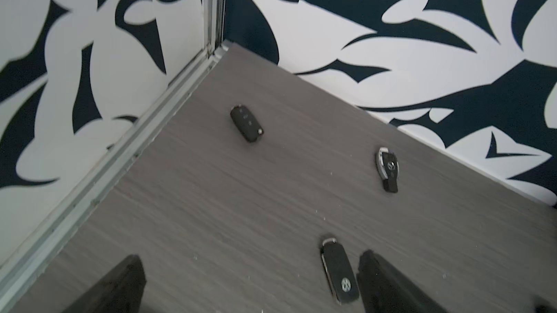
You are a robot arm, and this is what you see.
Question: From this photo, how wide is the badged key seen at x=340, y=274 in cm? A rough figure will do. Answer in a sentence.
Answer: The real-world width of the badged key seen at x=340, y=274 is close to 4 centimetres.

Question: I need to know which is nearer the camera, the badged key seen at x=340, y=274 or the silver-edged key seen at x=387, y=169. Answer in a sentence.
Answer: Of the two, the badged key seen at x=340, y=274 and the silver-edged key seen at x=387, y=169, the one nearest the camera is the badged key.

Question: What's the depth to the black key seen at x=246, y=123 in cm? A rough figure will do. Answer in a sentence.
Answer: The black key seen at x=246, y=123 appears at a camera distance of 39 centimetres.

